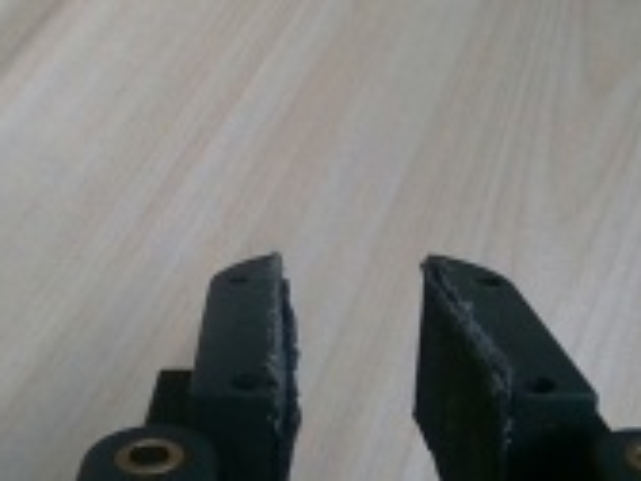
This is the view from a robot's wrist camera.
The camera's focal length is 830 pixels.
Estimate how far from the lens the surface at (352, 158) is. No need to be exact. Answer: about 19 centimetres
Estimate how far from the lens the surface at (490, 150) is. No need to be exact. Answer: about 20 centimetres
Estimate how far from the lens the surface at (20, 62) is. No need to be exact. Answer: about 18 centimetres
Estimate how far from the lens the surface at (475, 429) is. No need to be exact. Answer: about 8 centimetres
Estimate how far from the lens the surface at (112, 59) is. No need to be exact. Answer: about 18 centimetres
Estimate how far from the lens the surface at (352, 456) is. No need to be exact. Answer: about 16 centimetres
